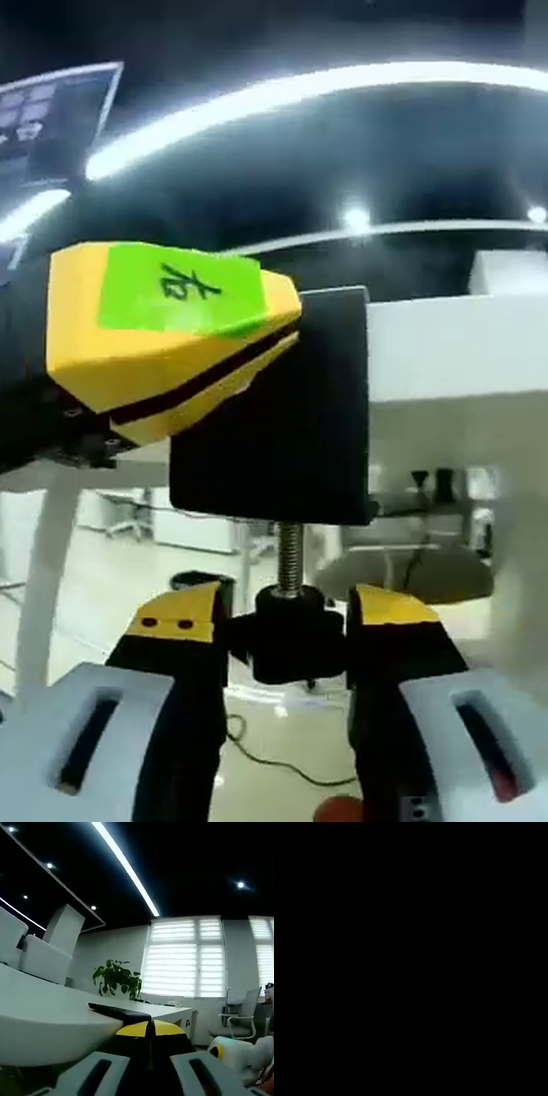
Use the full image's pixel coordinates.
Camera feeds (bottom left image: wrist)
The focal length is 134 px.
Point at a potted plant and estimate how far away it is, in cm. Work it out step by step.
Pixel: (117, 980)
Opposite edges: (93, 975), (141, 982)
Apparent span = √((141 - 93)² + (982 - 975)²) = 49 px
Physical span ≈ 40.6 cm
Distance from the camera = focal length · physical span / apparent span = 134 · 40.6 / 49 = 111.0 cm
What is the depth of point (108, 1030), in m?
0.079
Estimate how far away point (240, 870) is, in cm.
158.7
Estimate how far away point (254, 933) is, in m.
2.162
